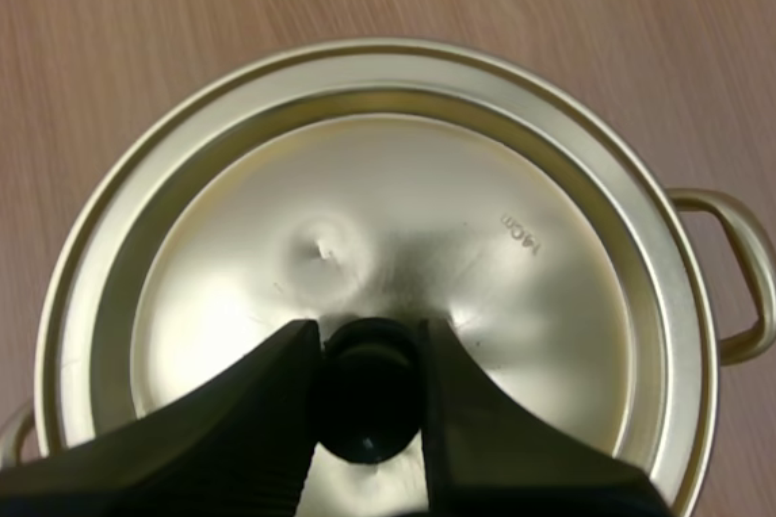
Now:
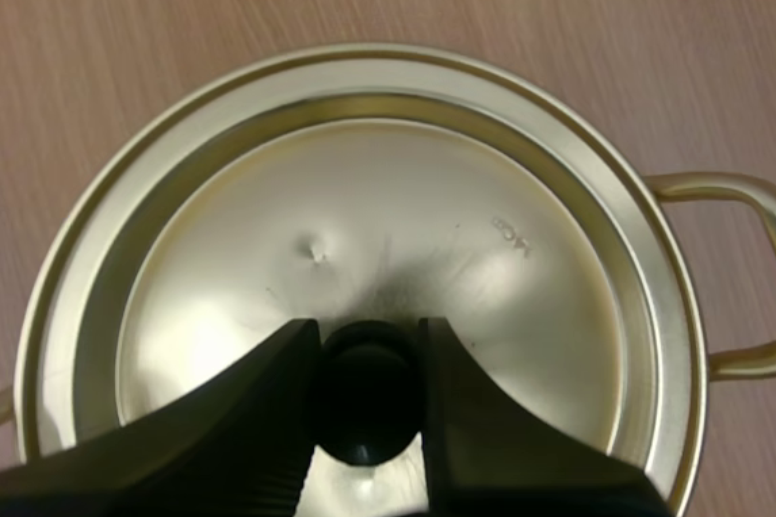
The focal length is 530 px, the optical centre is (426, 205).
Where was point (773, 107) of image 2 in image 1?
[752, 139]
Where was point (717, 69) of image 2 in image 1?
[700, 105]
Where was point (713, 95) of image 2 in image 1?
[696, 128]
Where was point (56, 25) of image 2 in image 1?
[122, 61]
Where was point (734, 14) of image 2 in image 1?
[715, 57]
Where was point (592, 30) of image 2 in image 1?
[587, 70]
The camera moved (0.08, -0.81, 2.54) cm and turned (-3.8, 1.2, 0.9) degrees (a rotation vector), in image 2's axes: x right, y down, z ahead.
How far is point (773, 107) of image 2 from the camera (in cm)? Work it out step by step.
Match in image 1: (752, 139)
Lens distortion: small
Corrected for the turn = (752, 139) rotated by (3.8, -1.2, -0.9) degrees = (739, 99)
Shift in x = 739 - 773 = -34 px
Pixels from centre = 739 - 426 = 313 px
Depth = (focal length × move right - pixels from centre × move ahead) / shift = (530 × 0.08 - 313 × 2.54) / (-34) = (42.4 - 795.02) / (-34) = -752.62 / (-34) = 22.1 cm
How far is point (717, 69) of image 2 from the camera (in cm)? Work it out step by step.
Match in image 1: (700, 105)
Lens distortion: small
Corrected for the turn = (700, 105) rotated by (3.8, -1.2, -0.9) degrees = (688, 65)
Shift in x = 688 - 717 = -29 px
Pixels from centre = 688 - 426 = 262 px
Depth = (focal length × move right - pixels from centre × move ahead) / shift = (530 × 0.08 - 262 × 2.54) / (-29) = (42.4 - 665.48) / (-29) = -623.08 / (-29) = 21.5 cm
